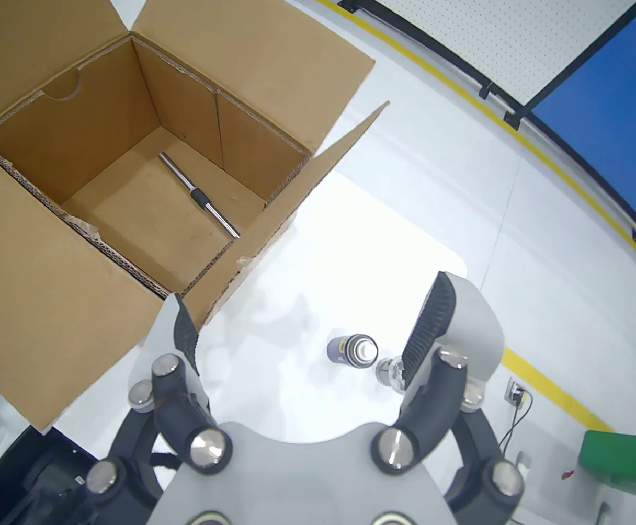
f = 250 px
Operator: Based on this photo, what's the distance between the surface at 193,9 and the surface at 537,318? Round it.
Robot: It comes to 1.87 metres.
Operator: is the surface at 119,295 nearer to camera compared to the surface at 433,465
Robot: yes
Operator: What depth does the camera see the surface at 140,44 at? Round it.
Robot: I'd say 0.31 metres.
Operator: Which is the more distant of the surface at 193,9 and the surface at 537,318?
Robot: The surface at 537,318 is deeper.
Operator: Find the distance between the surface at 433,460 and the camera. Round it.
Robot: The surface at 433,460 sits about 0.97 metres away.
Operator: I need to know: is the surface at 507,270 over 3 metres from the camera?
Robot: no
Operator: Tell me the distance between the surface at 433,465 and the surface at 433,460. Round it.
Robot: My estimate is 0.02 metres.
